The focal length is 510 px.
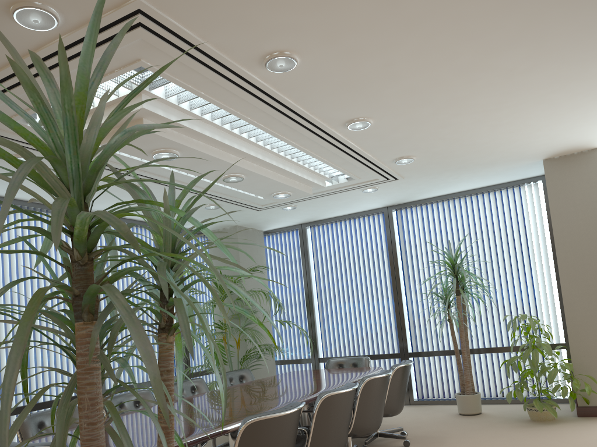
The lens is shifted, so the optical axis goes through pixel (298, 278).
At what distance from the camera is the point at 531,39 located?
130 inches

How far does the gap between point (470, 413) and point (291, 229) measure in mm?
4098

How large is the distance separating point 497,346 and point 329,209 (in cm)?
312

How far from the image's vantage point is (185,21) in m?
2.77

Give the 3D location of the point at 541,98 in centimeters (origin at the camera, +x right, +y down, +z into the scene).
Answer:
(204, -150, 430)

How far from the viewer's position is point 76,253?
1.02 meters

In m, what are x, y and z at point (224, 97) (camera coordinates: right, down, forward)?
(-0.53, -1.31, 3.71)

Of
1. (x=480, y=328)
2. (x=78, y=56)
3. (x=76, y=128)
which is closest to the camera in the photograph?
(x=76, y=128)

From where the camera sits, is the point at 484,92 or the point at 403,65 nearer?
the point at 403,65

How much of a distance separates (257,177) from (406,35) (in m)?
2.31

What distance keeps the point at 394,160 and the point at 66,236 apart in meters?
4.08

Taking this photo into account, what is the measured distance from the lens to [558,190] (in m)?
6.07

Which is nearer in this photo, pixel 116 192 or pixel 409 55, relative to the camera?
pixel 409 55

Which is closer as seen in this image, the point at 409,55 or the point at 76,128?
the point at 76,128

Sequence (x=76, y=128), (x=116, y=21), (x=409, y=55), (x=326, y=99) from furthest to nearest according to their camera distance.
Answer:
(x=326, y=99)
(x=409, y=55)
(x=116, y=21)
(x=76, y=128)

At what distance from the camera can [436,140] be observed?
5.10 m

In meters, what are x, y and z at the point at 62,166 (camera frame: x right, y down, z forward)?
(-0.46, -0.22, 1.00)

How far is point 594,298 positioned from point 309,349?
4.35 m

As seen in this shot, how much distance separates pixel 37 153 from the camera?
14.4 ft

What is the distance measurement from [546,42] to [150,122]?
277cm

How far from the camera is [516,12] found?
9.81 ft

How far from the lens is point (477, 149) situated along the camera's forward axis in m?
5.53

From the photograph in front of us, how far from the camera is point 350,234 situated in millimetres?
8334
